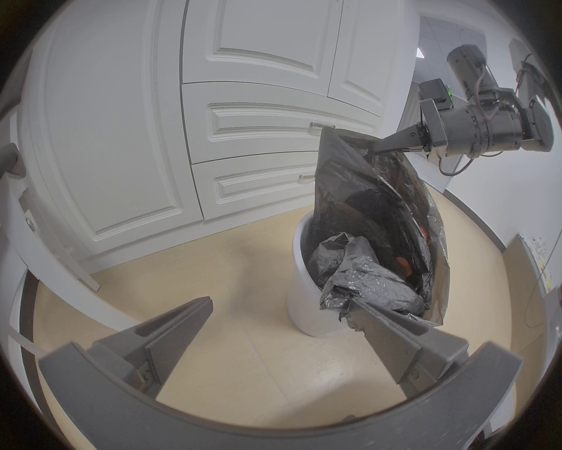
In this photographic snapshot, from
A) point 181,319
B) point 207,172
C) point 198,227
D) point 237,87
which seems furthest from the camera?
point 198,227

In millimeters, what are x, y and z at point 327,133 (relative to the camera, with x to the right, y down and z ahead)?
(57, -111, 162)

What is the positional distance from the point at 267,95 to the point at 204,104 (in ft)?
0.492

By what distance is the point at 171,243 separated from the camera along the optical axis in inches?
17.04

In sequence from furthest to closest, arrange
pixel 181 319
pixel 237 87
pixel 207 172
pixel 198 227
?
pixel 198 227 > pixel 207 172 > pixel 237 87 > pixel 181 319

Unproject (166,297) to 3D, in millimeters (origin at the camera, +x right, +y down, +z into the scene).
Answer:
(-310, 196, 328)

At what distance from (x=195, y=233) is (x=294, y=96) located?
50.6 cm

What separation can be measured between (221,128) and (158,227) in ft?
1.060

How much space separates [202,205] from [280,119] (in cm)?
32.3

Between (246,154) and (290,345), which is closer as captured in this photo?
(290,345)

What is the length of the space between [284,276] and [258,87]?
498 mm

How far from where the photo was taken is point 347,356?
0.275 meters

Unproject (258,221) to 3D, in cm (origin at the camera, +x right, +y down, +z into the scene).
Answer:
(-8.6, -1.6, 58.4)

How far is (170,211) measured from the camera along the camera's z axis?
0.363 m

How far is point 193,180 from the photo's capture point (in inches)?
13.86

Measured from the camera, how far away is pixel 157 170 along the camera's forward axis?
280 millimetres

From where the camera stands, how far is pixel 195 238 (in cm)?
47.9

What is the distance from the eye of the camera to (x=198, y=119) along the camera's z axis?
0.262 m

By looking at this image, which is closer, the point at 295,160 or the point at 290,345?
the point at 290,345

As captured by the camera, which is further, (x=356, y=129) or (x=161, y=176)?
(x=356, y=129)

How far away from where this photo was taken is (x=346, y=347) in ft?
0.958

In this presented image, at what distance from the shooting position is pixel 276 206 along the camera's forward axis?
1.915 feet

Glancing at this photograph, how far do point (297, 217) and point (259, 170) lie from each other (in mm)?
269
